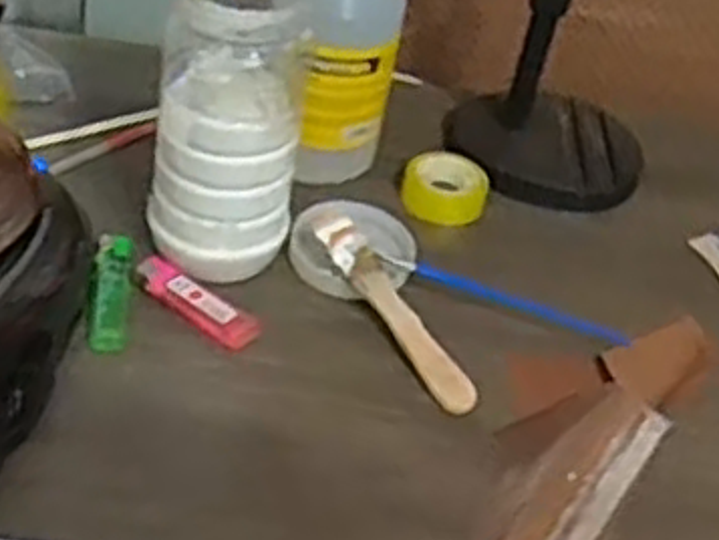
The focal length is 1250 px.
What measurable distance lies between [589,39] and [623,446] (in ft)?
2.057

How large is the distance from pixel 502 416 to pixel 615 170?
0.245m

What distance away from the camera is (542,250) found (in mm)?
780

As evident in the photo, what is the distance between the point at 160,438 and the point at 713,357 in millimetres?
310

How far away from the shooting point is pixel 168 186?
2.167ft

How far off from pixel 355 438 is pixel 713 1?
447 mm

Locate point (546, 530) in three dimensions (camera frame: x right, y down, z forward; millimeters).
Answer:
(42, 59, 289)

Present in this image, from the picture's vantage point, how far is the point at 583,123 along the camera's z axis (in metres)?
0.844

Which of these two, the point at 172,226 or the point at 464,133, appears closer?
the point at 172,226

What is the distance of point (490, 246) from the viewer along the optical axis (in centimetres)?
77.2

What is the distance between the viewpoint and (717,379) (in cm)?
69.8

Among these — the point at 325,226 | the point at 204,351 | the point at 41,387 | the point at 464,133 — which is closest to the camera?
the point at 41,387

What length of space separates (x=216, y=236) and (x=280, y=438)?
0.399 feet

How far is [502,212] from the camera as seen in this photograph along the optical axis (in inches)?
30.94

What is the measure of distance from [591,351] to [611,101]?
0.955ft

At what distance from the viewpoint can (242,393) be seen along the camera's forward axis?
2.059ft

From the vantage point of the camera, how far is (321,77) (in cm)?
71.6

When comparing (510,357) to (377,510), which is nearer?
(377,510)

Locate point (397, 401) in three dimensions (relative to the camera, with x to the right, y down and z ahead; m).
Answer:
(0.019, 0.067, 0.642)

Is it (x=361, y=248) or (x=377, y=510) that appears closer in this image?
(x=377, y=510)

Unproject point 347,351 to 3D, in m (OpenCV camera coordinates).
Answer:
(-0.007, 0.043, 0.663)

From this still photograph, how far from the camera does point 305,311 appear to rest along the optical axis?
26.86 inches

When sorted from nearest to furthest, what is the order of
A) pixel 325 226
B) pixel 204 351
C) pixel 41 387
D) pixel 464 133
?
pixel 41 387
pixel 204 351
pixel 325 226
pixel 464 133
